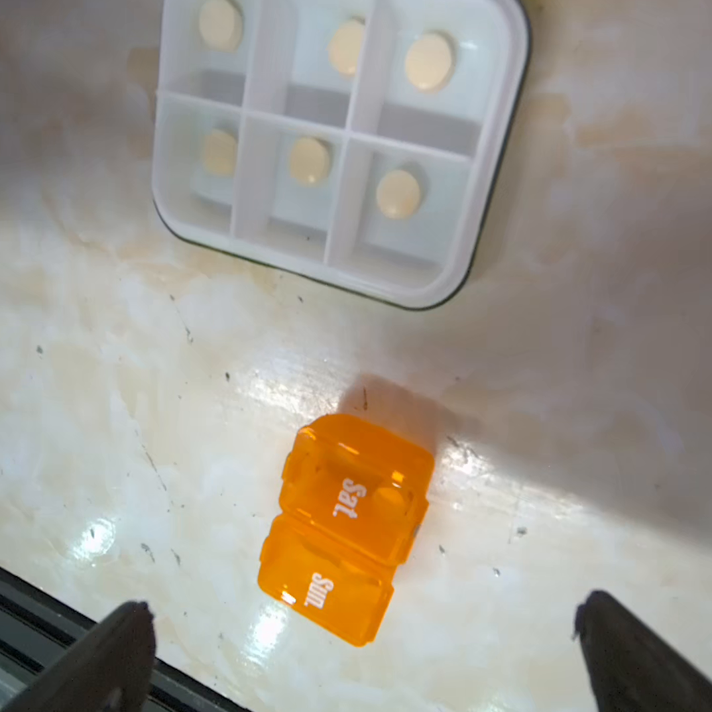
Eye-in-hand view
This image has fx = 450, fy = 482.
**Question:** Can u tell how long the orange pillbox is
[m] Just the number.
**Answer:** 0.059

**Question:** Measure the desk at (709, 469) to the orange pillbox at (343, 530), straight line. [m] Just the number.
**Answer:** 0.099

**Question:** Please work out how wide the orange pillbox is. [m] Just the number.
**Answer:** 0.041

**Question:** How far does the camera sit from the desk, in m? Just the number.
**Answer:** 0.116

